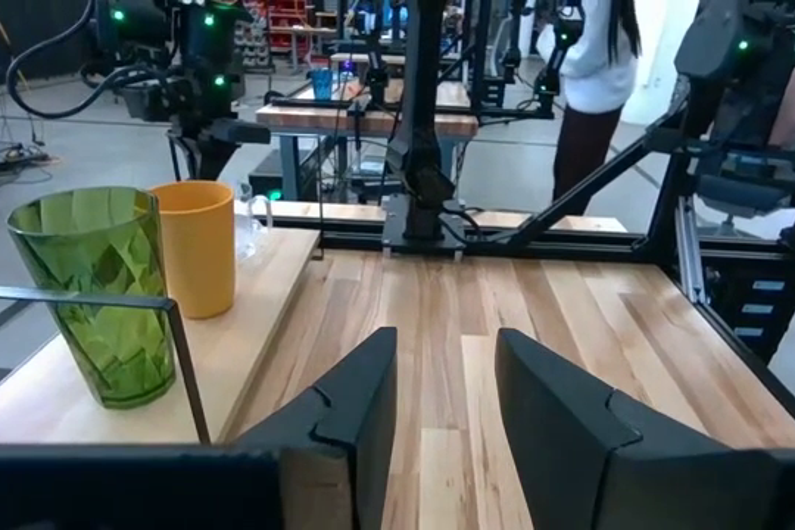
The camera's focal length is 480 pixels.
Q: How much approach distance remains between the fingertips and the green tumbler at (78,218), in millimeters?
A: ~252mm.
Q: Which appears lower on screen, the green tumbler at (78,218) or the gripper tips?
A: The gripper tips.
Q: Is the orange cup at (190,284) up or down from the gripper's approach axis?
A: Down.
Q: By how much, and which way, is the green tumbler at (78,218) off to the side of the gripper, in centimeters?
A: 26.3cm to the left.
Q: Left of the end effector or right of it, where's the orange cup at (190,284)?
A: Left.
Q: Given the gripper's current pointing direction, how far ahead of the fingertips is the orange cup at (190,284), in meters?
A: ~0.326m.
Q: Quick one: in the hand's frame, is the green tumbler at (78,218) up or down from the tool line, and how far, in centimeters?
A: 3.1cm down.
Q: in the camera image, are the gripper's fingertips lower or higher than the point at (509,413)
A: Higher.
